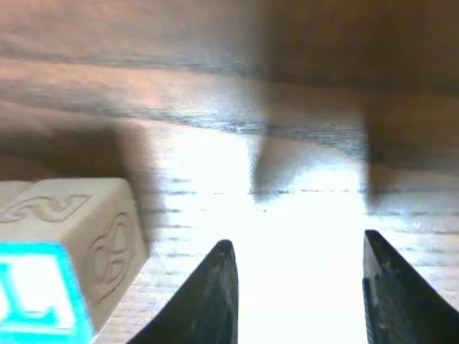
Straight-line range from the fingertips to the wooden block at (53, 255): 5.3 centimeters.
